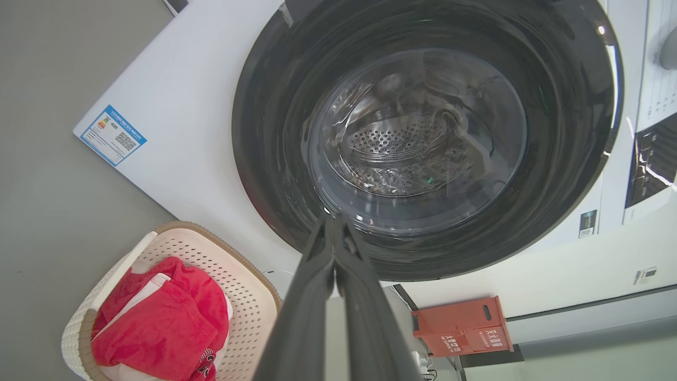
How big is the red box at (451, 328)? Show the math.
Real span: about 41.8 cm
Opposite edges: (413, 333), (505, 323)
Span in pixels = sqrt((505 - 413)^2 + (333 - 323)^2) = 93 px
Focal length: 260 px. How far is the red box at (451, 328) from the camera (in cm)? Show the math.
Depth = focal length * real span / span in pixels = 260 * 41.8 / 93 = 116.9 cm
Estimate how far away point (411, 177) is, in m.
0.430
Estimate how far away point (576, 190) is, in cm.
32.9
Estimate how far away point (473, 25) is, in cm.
25.7
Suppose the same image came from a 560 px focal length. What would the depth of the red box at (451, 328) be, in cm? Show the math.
Depth = focal length * real span / span in pixels = 560 * 41.8 / 93 = 251.7 cm
